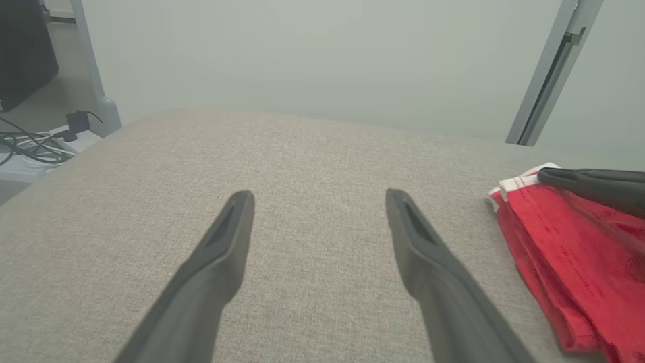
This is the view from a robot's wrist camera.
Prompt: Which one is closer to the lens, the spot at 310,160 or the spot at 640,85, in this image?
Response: the spot at 310,160

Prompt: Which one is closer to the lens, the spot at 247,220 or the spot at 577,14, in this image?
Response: the spot at 247,220

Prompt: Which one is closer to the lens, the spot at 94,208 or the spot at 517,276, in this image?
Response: the spot at 517,276

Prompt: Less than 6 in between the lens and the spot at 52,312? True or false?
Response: false

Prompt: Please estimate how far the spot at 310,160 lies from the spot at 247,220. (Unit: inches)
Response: about 10.9 in

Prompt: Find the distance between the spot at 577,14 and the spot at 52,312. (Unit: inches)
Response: about 34.5 in

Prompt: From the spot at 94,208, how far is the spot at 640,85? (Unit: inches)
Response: about 38.0 in

